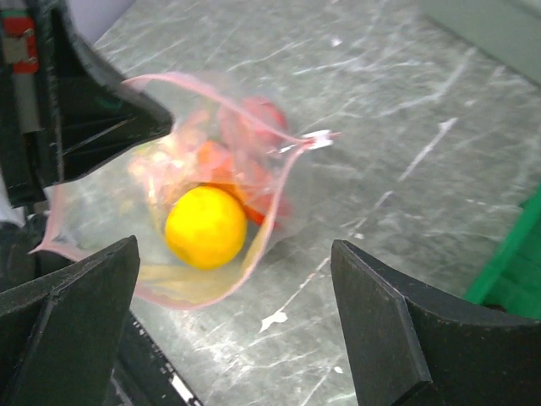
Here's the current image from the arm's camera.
Please tell me the depth of the surface at [201, 207] as seen from the camera. In m, please. No need to be exact.
=> 0.33 meters
Please tell me the depth of the surface at [214, 56] as seen from the camera. In m, please. No need to be exact.
=> 0.52 meters
Please tell me the depth of the surface at [393, 74] as seen from the camera. In m, please. No need to be exact.
=> 0.46 meters
Please tell me the depth of the surface at [352, 101] as seen from the camera. In m, please. No need to be exact.
=> 0.46 meters
Please tell me the depth of the surface at [252, 310] as seen from the camera. In m, please. No need to be exact.
=> 0.42 meters
